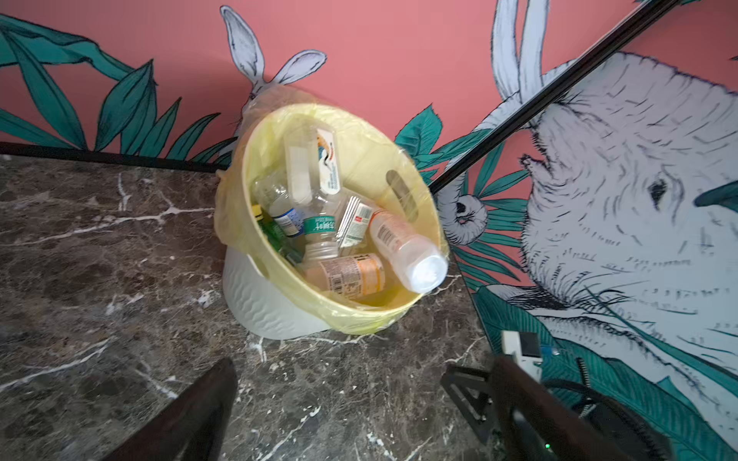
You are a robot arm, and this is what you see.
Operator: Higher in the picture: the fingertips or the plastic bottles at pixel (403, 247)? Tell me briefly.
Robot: The plastic bottles at pixel (403, 247) is higher in the picture.
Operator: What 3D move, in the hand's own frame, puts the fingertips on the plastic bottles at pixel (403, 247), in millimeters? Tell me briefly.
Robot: Go 46 millimeters right, 66 millimeters down and 187 millimeters forward.
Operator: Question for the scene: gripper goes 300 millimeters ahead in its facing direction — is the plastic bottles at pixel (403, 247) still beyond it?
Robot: no
